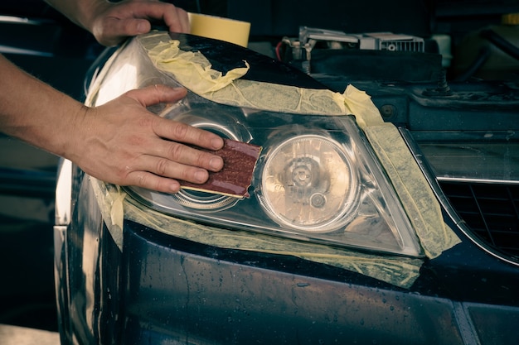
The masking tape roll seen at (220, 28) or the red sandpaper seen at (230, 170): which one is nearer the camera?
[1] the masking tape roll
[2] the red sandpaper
2
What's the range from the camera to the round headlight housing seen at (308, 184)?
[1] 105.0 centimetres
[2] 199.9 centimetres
1
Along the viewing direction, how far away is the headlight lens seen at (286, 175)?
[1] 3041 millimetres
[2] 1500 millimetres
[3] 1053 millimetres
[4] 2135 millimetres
3
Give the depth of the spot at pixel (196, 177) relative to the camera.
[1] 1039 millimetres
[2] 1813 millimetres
1
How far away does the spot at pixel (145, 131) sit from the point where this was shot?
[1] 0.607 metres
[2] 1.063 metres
2
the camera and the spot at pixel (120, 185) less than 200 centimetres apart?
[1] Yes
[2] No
1
